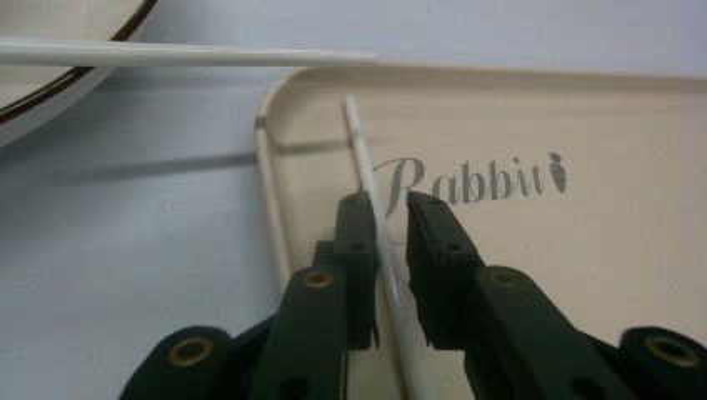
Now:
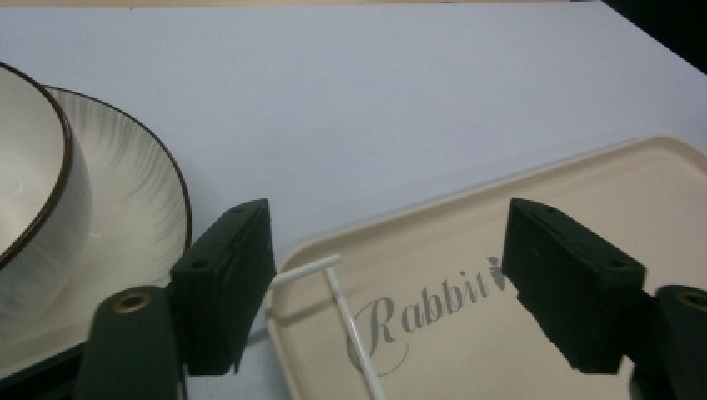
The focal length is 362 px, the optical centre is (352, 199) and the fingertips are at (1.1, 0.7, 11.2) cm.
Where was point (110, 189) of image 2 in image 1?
out of view
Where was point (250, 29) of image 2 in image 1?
out of view
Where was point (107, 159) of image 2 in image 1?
out of view
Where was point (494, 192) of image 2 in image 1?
[572, 83]
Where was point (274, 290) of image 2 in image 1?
[273, 99]
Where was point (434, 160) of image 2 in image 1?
[502, 36]
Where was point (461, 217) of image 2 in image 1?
[525, 101]
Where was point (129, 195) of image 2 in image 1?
out of view
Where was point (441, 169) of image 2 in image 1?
[509, 47]
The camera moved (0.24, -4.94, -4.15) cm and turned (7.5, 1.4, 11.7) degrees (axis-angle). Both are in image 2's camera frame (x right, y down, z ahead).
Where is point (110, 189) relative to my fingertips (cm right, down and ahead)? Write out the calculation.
In image 1: out of view, so can't triangulate
Depth by eye ≈ 17.1 cm
Right of the camera = (x - centre x) * depth / focal length = (110 - 352) * 17.1 / 362 = -11.4 cm
Down from the camera = (y - centre y) * depth / focal length = (189 - 199) * 17.1 / 362 = -0.5 cm
From the fingertips = (right, down, depth) - fingertips = (-11.4, -0.5, 17.1) - (1.1, 0.7, 11.2) = (-12.5, -1.2, 5.9) cm
Is that point where the fingertips would close? no
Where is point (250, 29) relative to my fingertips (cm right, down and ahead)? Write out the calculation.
In image 1: out of view, so can't triangulate
Depth by eye ≈ 28.7 cm
Right of the camera = (x - centre x) * depth / focal length = (250 - 352) * 28.7 / 362 = -8.1 cm
Down from the camera = (y - centre y) * depth / focal length = (29 - 199) * 28.7 / 362 = -13.5 cm
From the fingertips = (right, down, depth) - fingertips = (-8.1, -13.5, 28.7) - (1.1, 0.7, 11.2) = (-9.2, -14.2, 17.5) cm
Is that point where the fingertips would close? no
